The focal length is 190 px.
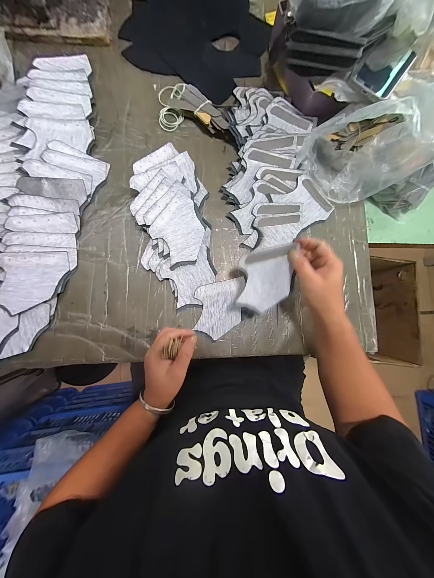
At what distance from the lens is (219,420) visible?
264 millimetres

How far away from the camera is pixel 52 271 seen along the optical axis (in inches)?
13.95

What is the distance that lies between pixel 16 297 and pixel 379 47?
857 millimetres

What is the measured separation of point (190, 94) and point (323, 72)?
251mm

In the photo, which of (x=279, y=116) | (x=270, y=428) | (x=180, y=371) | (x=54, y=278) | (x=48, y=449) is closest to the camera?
(x=270, y=428)

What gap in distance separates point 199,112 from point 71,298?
447mm

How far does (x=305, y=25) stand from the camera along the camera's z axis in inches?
12.77

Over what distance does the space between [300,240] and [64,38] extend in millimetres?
654

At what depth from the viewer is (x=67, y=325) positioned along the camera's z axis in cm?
35.6

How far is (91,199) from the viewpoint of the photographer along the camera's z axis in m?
0.39

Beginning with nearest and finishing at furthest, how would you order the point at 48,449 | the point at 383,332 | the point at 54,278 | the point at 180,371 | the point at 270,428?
1. the point at 270,428
2. the point at 180,371
3. the point at 54,278
4. the point at 48,449
5. the point at 383,332

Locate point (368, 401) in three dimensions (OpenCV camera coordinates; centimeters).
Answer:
(22.7, 17.0, 29.1)

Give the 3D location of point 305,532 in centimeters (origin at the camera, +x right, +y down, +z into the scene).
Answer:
(7.5, 20.7, 16.5)

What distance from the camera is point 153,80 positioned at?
0.43 metres

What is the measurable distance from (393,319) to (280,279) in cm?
56.1

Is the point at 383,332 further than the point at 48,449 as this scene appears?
Yes

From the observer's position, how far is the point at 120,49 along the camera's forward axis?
42.5 centimetres

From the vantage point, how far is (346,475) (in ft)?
0.65

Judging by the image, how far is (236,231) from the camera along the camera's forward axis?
402 millimetres

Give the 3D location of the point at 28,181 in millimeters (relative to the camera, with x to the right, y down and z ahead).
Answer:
(-340, -194, 349)

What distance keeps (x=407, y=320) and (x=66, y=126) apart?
0.98 metres

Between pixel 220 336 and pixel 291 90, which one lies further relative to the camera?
pixel 291 90

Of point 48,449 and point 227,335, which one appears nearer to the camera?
point 227,335
